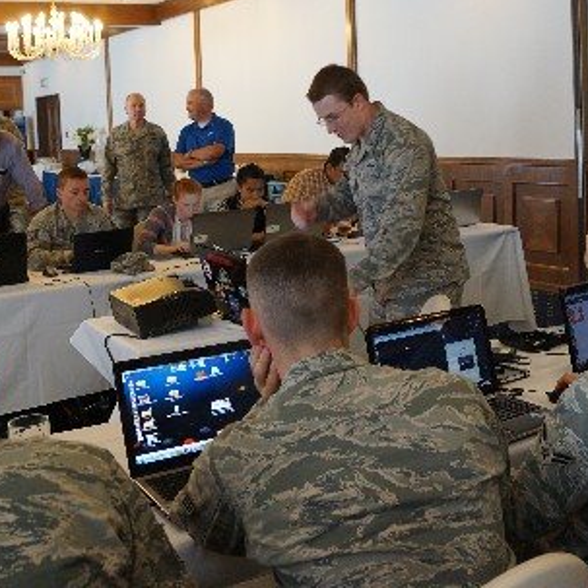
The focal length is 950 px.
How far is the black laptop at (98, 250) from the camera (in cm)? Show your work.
Endpoints: (72, 254), (132, 246)
Actual size ≈ 27.1 cm
Apparent size = √((132 − 72)² + (254 − 246)²) = 61 px
Distance = focal length × actual size ÷ apparent size = 950 × 27.1 ÷ 61 = 422.0 cm
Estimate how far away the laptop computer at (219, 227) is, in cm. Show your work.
Endpoints: (192, 229), (253, 229)
Actual size ≈ 28.7 cm
Apparent size = 253 − 192 = 61 px
Distance = focal length × actual size ÷ apparent size = 950 × 28.7 ÷ 61 = 447.0 cm
